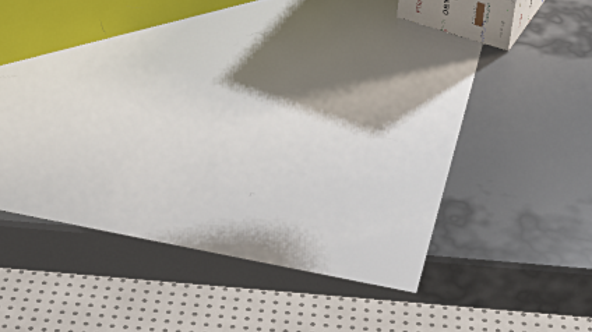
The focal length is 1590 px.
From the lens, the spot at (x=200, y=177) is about 74.6 centimeters away.
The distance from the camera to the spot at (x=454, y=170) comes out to 75.8 centimeters.
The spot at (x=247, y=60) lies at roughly 82.1 centimeters from the camera.
